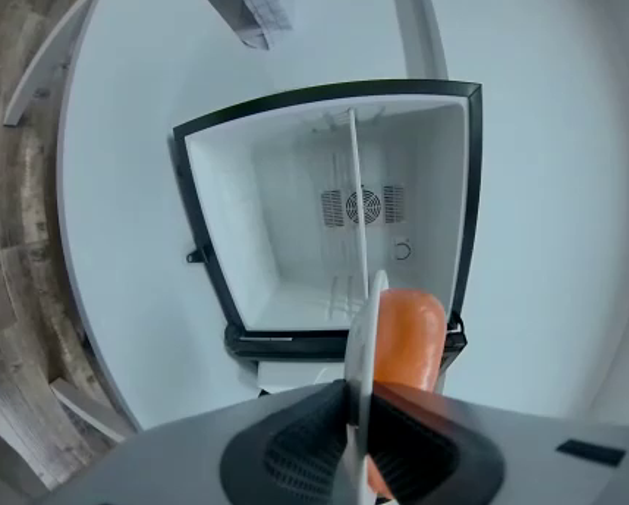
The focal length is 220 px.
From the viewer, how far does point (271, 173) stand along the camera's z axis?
52.5 cm

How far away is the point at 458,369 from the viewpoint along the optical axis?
3.237 feet

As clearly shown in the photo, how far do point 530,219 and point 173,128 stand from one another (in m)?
1.29

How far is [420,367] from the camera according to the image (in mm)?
99

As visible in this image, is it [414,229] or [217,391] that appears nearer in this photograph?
[217,391]

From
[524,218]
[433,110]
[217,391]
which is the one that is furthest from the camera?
[524,218]

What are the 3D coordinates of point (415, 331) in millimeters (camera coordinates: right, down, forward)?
(52, 41, 103)

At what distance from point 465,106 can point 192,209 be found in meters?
0.45

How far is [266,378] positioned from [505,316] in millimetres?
1195

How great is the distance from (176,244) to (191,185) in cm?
10.1

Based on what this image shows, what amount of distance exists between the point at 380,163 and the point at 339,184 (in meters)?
0.10

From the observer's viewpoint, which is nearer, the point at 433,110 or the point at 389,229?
the point at 433,110

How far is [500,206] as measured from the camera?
75.9 cm

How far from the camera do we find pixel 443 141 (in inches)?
11.79

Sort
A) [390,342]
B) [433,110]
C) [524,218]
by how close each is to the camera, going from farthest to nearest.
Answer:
[524,218] > [433,110] > [390,342]

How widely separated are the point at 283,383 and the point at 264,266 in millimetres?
276

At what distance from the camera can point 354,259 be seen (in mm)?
572

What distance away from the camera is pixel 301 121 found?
1.104ft

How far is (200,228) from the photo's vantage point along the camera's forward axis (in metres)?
0.38

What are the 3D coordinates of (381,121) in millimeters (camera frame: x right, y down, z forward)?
(114, -241, 360)

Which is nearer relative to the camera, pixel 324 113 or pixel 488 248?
pixel 324 113

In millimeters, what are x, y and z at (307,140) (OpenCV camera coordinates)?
(-22, -254, 481)

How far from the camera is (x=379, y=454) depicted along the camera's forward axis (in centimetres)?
7.8
